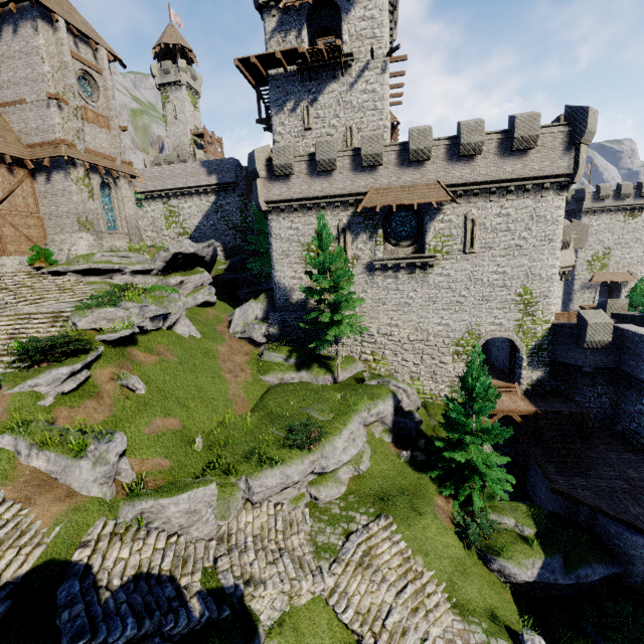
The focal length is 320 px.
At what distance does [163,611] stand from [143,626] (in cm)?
81

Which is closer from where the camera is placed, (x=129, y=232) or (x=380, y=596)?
(x=380, y=596)

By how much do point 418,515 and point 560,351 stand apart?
1532 cm

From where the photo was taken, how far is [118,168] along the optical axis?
26125mm

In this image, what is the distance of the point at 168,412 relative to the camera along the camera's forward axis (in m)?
15.4

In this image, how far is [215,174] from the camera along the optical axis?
1441 inches

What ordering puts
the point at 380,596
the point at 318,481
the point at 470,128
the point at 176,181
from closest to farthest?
the point at 380,596 < the point at 318,481 < the point at 470,128 < the point at 176,181

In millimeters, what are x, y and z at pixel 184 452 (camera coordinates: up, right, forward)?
(-5748, -6059, 14203)

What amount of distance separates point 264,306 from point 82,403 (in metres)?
14.1

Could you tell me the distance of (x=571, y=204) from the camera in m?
48.7

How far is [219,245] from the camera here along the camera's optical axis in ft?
127

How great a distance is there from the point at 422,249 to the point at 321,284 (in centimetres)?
831

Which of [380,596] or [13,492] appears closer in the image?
[13,492]

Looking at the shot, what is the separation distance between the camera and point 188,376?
18.4 m

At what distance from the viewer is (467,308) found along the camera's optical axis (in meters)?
22.5

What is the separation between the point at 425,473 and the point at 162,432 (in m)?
13.3

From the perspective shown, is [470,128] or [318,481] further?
[470,128]

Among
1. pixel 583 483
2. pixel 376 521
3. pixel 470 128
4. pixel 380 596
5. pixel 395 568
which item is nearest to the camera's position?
pixel 380 596

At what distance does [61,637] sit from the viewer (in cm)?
709

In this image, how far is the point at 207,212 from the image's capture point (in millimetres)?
38281

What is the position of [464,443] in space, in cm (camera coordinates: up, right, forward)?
(-618, 726, 1642)

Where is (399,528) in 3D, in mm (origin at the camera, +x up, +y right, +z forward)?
(-8991, 3391, 14000)

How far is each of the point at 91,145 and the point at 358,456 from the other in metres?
28.9
